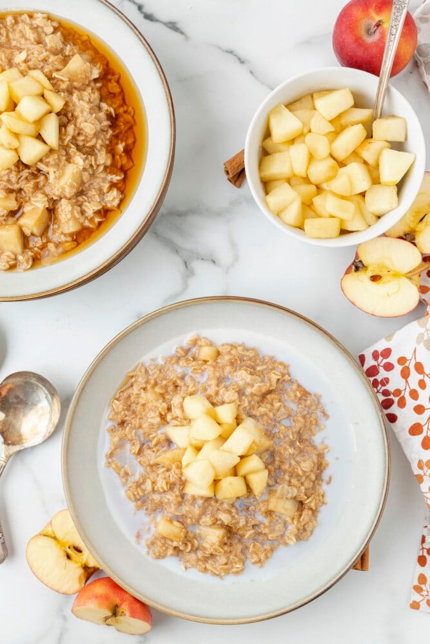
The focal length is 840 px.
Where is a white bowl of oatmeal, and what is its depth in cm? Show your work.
Location: (291, 458)
Opposite edges: (85, 375), (363, 545)
Size in pixels = √((363 - 85)² + (545 - 375)²) = 326 px
True size ≈ 23.6 cm
Distance = focal length · true size / size in pixels = 840 · 23.6 / 326 = 60.8 cm
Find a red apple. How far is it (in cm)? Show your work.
Location: (112, 607)
Opposite edges: (77, 594), (151, 623)
Size in pixels = √((151 - 77)² + (623 - 594)²) = 79 px
True size ≈ 5.9 cm
Distance = focal length · true size / size in pixels = 840 · 5.9 / 79 = 62.7 cm
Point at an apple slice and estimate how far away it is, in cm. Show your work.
Location: (384, 277)
Opposite edges: (363, 310), (407, 241)
Size in pixels = √((407 - 363)² + (310 - 241)²) = 82 px
True size ≈ 6.0 cm
Distance = focal length · true size / size in pixels = 840 · 6.0 / 82 = 61.5 cm
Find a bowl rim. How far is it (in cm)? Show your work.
Location: (184, 306)
Opposite edges: (120, 331), (334, 584)
Size in pixels = √((334 - 120)² + (584 - 331)²) = 331 px
True size ≈ 23.7 cm
Distance = focal length · true size / size in pixels = 840 · 23.7 / 331 = 60.1 cm
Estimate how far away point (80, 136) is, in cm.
59.2
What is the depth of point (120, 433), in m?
0.614
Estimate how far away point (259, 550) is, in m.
0.604
